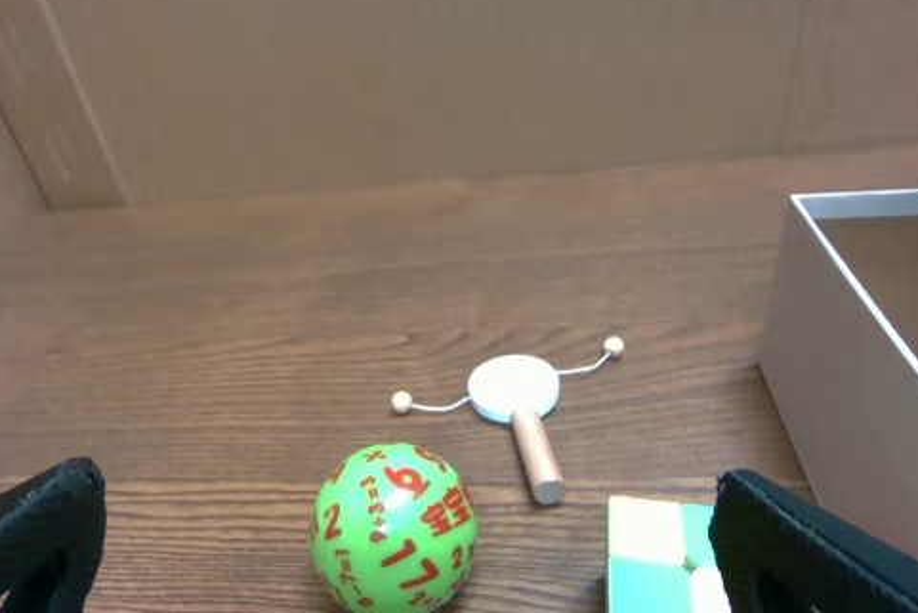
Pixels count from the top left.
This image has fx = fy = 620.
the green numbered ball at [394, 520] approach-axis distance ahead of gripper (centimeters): 8.6
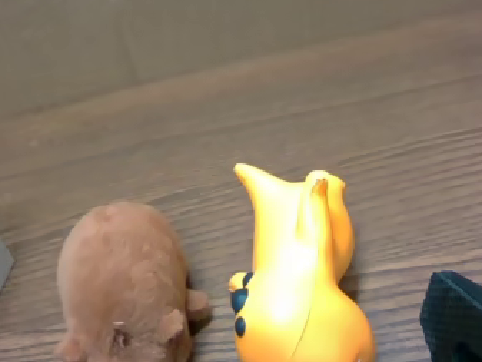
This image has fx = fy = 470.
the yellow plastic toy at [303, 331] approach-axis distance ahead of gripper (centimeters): 7.9
